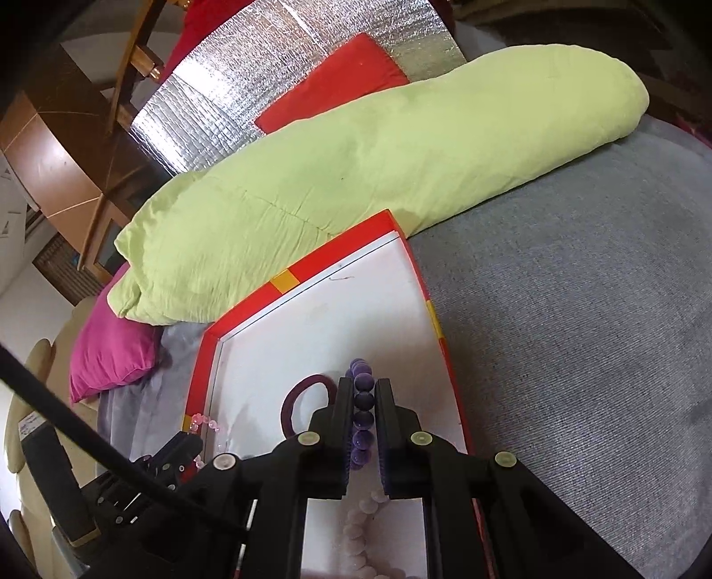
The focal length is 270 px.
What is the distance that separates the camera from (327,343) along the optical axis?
208mm

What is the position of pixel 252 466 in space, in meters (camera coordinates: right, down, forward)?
(-0.031, 0.044, 0.066)

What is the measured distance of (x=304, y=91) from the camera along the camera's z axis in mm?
536

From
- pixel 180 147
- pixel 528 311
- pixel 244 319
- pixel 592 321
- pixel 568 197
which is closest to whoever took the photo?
pixel 592 321

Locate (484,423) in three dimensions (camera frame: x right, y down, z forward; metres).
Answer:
(0.062, 0.055, 0.119)

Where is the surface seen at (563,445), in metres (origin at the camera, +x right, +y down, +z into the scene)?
(0.093, 0.060, 0.089)

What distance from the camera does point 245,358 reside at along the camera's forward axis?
268mm

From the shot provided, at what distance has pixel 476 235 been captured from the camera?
194 mm

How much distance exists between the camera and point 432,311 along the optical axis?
136 mm

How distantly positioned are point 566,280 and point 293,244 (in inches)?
9.42

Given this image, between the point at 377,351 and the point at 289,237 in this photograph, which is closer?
the point at 377,351

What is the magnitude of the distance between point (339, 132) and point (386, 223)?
0.332ft

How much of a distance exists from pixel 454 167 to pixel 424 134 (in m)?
0.038

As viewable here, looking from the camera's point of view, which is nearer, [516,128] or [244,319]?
[516,128]

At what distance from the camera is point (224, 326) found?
306 mm

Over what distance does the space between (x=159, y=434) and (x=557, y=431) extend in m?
0.498

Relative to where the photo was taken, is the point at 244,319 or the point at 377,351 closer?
the point at 377,351

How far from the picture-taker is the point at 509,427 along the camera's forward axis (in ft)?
0.363

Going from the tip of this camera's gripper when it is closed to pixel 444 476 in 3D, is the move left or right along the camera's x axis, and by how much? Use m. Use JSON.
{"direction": "right", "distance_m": 0.021}

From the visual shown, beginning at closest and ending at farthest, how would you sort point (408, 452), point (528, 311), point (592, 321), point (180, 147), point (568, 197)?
point (408, 452)
point (592, 321)
point (528, 311)
point (568, 197)
point (180, 147)

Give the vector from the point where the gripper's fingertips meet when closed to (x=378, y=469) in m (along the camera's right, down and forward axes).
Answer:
(0.008, 0.047, 0.001)

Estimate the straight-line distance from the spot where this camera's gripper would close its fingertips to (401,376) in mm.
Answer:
36

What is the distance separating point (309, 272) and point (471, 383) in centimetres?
18.2

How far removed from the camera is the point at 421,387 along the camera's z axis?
0.146 metres

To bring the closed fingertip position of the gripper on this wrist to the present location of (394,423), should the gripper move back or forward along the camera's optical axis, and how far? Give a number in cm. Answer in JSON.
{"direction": "back", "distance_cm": 4.1}

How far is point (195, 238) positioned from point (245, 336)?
0.130 meters

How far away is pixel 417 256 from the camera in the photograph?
0.218 metres
